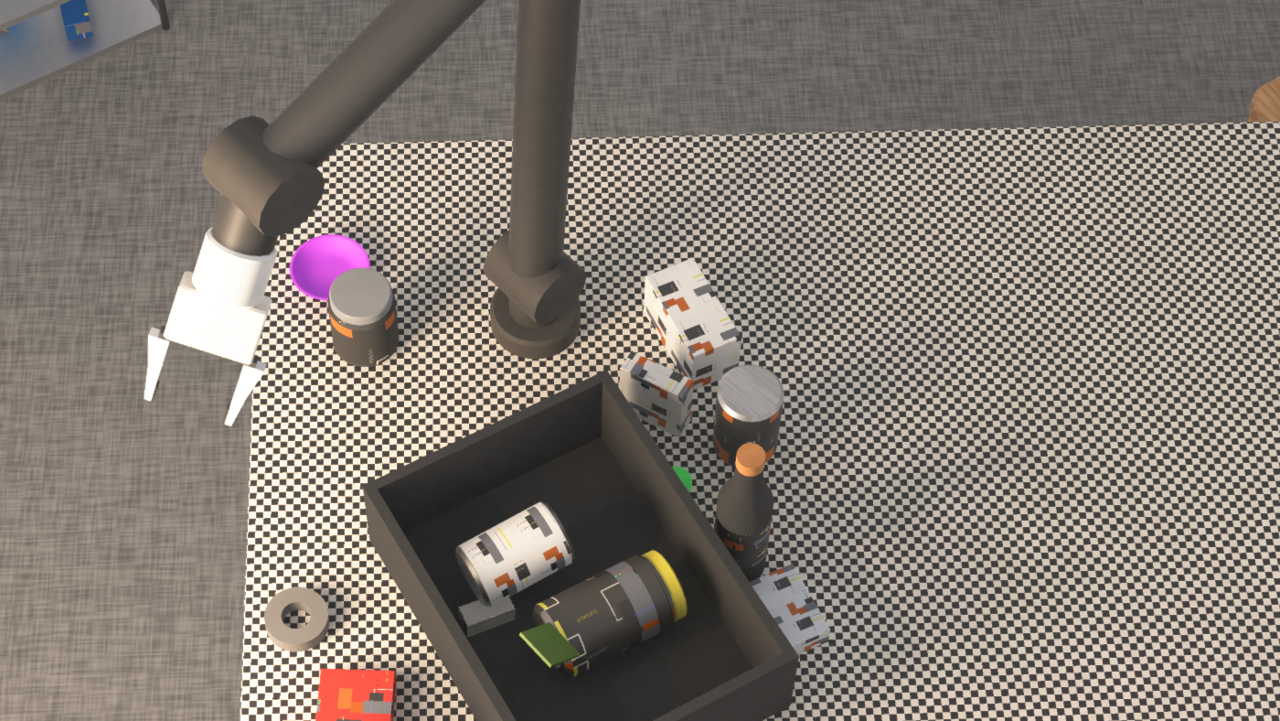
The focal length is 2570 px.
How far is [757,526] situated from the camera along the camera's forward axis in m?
2.720

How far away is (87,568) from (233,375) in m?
0.384

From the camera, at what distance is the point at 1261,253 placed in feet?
10.125

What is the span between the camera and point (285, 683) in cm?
275.1

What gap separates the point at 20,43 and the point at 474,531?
1.797 metres

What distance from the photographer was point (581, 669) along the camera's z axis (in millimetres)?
2718

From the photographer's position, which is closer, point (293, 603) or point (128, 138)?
point (293, 603)

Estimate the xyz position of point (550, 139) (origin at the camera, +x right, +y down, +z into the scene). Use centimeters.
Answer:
(-9.3, -23.0, 268.0)

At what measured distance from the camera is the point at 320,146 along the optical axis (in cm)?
243.2

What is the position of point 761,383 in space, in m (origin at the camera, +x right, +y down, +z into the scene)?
(0.134, 0.026, 2.839)

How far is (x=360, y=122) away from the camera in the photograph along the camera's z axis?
244.4 centimetres

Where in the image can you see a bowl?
[325,263]

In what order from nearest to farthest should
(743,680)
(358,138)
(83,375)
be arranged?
1. (743,680)
2. (83,375)
3. (358,138)

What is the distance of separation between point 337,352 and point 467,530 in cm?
27.5

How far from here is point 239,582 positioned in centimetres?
375.6

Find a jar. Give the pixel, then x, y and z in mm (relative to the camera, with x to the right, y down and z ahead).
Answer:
(614, 609), at (-26, 262, 2712)

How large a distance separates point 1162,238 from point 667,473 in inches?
28.92

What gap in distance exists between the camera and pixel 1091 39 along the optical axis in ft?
14.268
